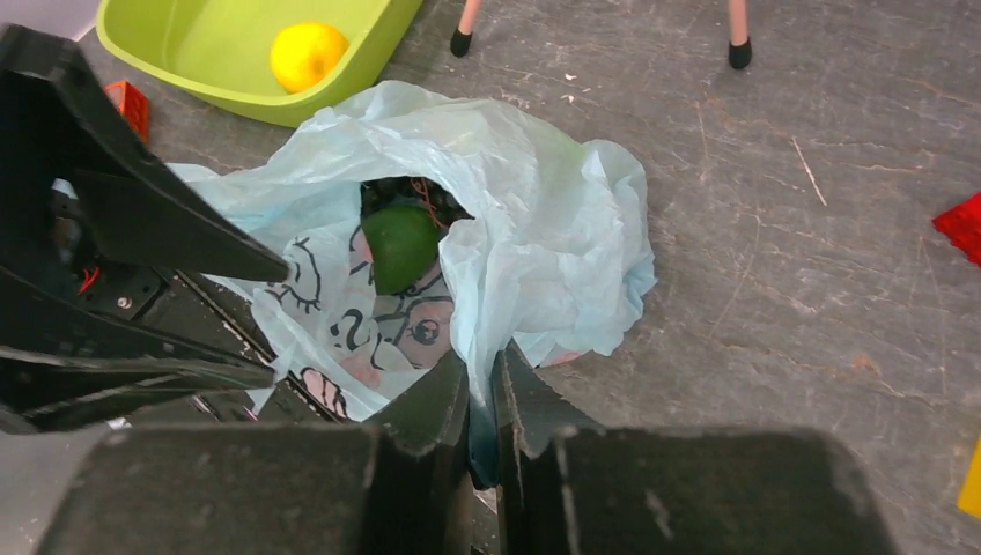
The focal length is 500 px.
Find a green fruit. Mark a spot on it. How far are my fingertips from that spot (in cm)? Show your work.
Where the fingertips would meet: pixel (484, 337), depth ≈ 14.9 cm
Green fruit: pixel (399, 230), depth ≈ 39.7 cm
Ahead = object depth - fingertip depth = 39.7 - 14.9 = 24.8 cm
Right of the fingertips ≈ -6.9 cm
Down from the fingertips ≈ -5.6 cm
Straight-line distance = √(ahead² + right² + down²) = √(24.8² + (-6.9)² + (-5.6)²) = 26.3 cm
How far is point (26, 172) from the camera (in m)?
0.155
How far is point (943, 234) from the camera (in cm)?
40.3
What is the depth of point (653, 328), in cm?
40.7
